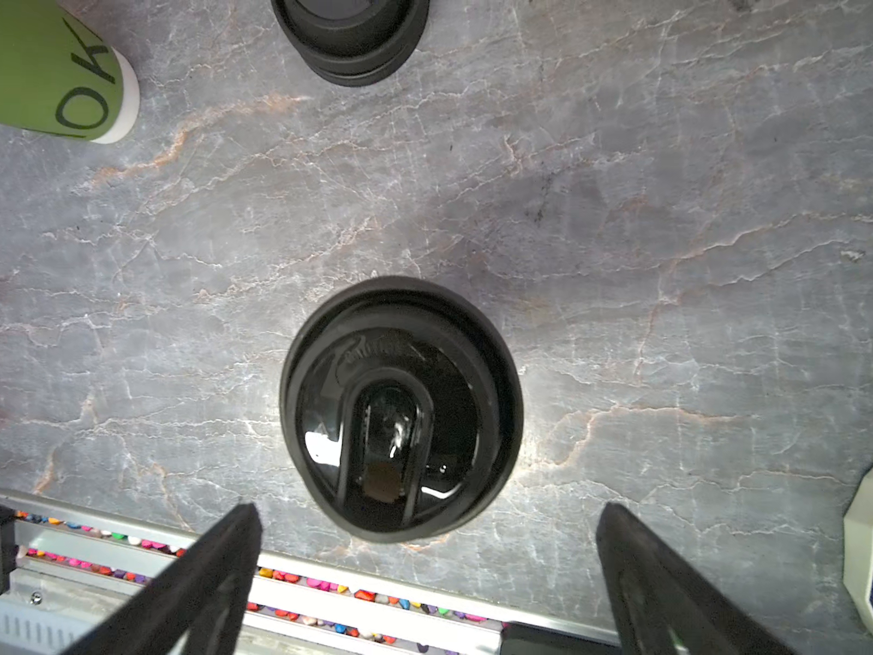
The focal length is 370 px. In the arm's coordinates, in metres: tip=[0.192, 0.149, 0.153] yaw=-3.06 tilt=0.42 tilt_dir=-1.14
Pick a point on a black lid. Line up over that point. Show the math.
Black lid: pixel (402, 417)
Spot straight below the gripper: (436, 487)
Offset right in the image ≈ -0.010 m
Offset up in the image ≈ 0.022 m
Image right, in the arm's axes = (cos(yaw), sin(yaw)) = (cos(-3.06), sin(-3.06)) = (-0.997, -0.082)
Image up, in the arm's axes = (-sin(yaw), cos(yaw)) = (0.082, -0.997)
Move = offset right * image right + offset up * image up = -0.010 * (-0.997, -0.082) + 0.022 * (0.082, -0.997) = (0.012, -0.021) m
Goal = tip + move = (0.192, 0.149) + (0.012, -0.021) = (0.204, 0.128) m
Distance to move = sqrt(0.012^2 + (-0.021)^2) = 0.024 m
Lined up before the move (within 0.02 m)? 0.024 >= 0.02, so no
